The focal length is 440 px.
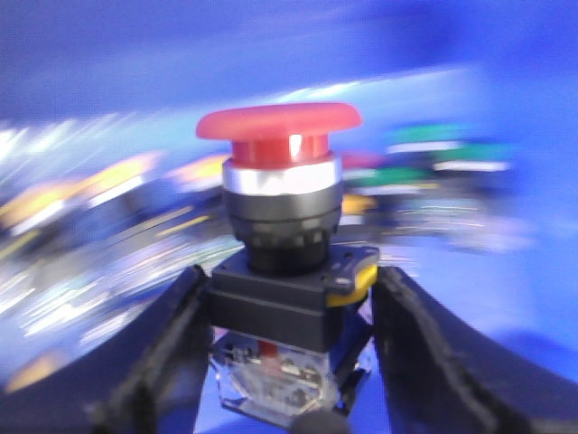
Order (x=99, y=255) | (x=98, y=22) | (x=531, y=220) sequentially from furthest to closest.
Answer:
(x=531, y=220) → (x=99, y=255) → (x=98, y=22)

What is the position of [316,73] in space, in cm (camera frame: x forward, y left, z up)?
(32.1, -1.9, 9.0)

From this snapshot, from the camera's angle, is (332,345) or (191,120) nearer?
(332,345)

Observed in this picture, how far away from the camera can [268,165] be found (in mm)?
102

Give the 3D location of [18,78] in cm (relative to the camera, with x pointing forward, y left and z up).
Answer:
(27.0, 16.2, 7.2)

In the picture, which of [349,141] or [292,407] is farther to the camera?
[349,141]

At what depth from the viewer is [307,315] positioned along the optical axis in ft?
0.338

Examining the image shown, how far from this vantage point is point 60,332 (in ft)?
0.855

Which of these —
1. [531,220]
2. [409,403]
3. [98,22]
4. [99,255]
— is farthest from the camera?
[531,220]

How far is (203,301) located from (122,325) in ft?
0.576

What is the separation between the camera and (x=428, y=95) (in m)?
0.332

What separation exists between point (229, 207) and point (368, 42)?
0.259 metres

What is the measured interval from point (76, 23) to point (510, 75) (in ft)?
0.838

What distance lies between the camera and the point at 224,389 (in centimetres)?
12.5

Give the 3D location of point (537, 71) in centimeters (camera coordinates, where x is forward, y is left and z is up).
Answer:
(26.4, -14.6, 7.4)

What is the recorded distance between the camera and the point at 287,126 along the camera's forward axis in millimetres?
97

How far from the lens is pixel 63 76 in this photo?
0.917ft

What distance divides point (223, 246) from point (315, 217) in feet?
0.611

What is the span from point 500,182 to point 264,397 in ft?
0.813

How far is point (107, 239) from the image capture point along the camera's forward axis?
273 mm

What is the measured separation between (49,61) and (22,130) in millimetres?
49

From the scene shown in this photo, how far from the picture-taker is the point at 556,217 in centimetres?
27.8

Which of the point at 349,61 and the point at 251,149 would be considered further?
the point at 349,61
